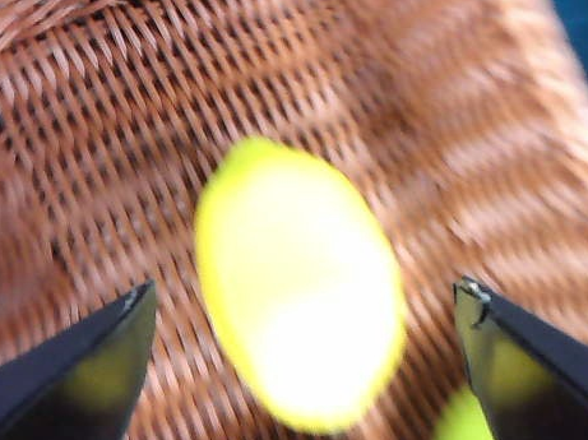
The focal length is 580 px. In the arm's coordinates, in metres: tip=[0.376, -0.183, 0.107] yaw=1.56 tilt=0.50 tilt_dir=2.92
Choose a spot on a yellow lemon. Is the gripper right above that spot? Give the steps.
Yellow lemon: at (302, 285)
Going straight down, the gripper lands at: (298, 307)
Gap right in the picture ~ 0.001 m
Gap up in the picture ~ 0.006 m
Picture right, in the arm's axes = (cos(yaw), sin(yaw)) = (cos(1.56), sin(1.56)) = (0.011, 1.000)
Picture up, in the arm's axes = (-sin(yaw), cos(yaw)) = (-1.000, 0.011)
Move = gap right * picture right + gap up * picture up = 0.001 * (0.011, 1.000) + 0.006 * (-1.000, 0.011) = (-0.006, 0.001) m
New position = tip + move = (0.376, -0.183) + (-0.006, 0.001) = (0.370, -0.182) m
Length of the move = sqrt((-0.006)**2 + 0.001**2) = 0.006 m
Lined up (within 0.02 m)? 0.006 < 0.02, so yes
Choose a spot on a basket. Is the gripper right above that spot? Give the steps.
Basket: at (144, 66)
Going straight down, the gripper lands at: (298, 307)
Gap right in the picture ~ -0.051 m
Gap up in the picture ~ 0.082 m
Picture right, in the arm's axes = (cos(yaw), sin(yaw)) = (cos(1.56), sin(1.56)) = (0.011, 1.000)
Picture up, in the arm's axes = (-sin(yaw), cos(yaw)) = (-1.000, 0.011)
Move = gap right * picture right + gap up * picture up = -0.051 * (0.011, 1.000) + 0.082 * (-1.000, 0.011) = (-0.083, -0.050) m
New position = tip + move = (0.376, -0.183) + (-0.083, -0.050) = (0.293, -0.233) m
Length of the move = sqrt((-0.083)**2 + (-0.050)**2) = 0.097 m
Lined up (within 0.02 m)? 0.097 >= 0.02, so no
